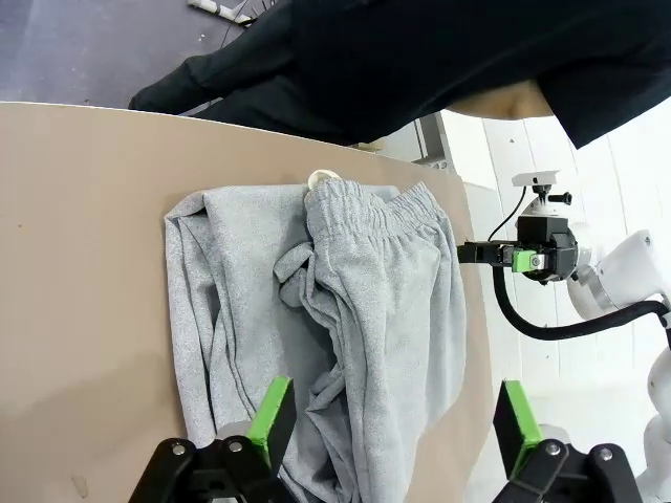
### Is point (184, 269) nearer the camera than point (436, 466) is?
yes

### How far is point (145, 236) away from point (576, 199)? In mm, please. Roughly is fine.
1749 millimetres

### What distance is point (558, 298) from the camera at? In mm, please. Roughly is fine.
1583 millimetres

